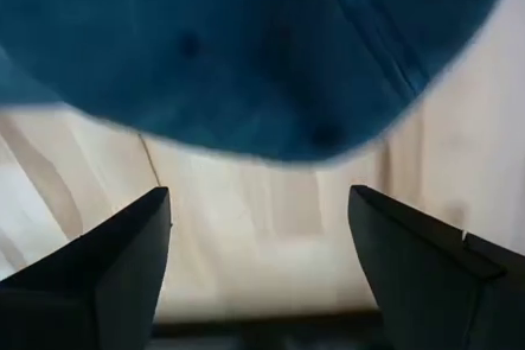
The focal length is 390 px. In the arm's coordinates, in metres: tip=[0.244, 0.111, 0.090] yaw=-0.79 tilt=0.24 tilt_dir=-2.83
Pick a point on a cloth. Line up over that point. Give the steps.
Cloth: at (251, 42)
Spot straight below the gripper: (274, 93)
Error right in the image ≈ -0.010 m
Error up in the image ≈ 0.023 m
Image right, in the arm's axes = (cos(yaw), sin(yaw)) = (cos(-0.79), sin(-0.79)) = (0.704, -0.710)
Image up, in the arm's axes = (-sin(yaw), cos(yaw)) = (0.710, 0.704)
Move = error right × image right + error up × image up = -0.010 × (0.704, -0.710) + 0.023 × (0.710, 0.704) = (0.009, 0.023) m
New position = tip + move = (0.244, 0.111) + (0.009, 0.023) = (0.253, 0.134) m
Distance to move = √(0.009² + 0.023²) = 0.025 m
Lined up before the move (within 0.02 m)? 0.025 ≥ 0.02, so no
